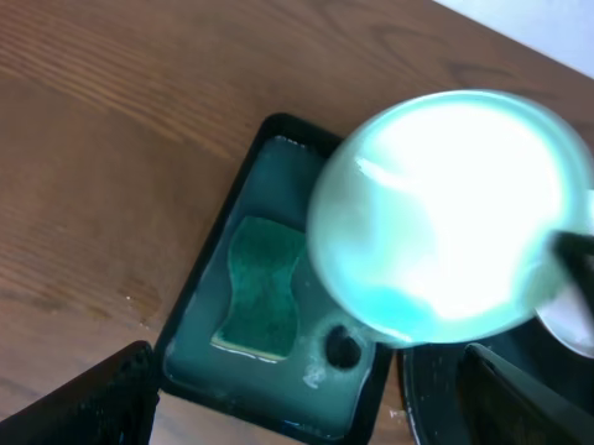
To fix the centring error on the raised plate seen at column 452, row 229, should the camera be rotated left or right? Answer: right
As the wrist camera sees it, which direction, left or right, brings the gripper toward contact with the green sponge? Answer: left
